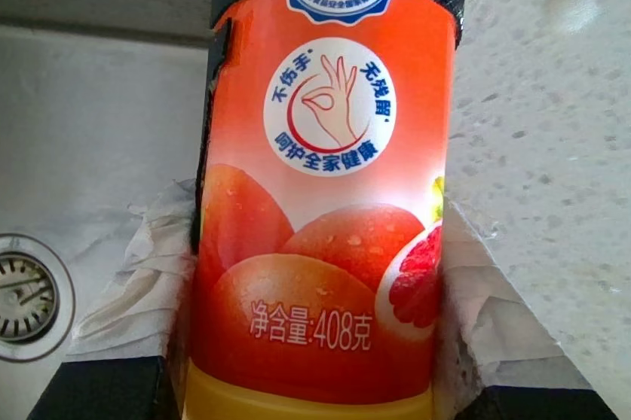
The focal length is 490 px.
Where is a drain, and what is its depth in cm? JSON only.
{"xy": [14, 300], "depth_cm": 43.3}
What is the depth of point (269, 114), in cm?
9.7
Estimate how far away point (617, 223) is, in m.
0.169
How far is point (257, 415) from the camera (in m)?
0.095
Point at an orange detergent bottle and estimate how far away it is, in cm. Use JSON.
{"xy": [319, 285], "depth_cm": 9.4}
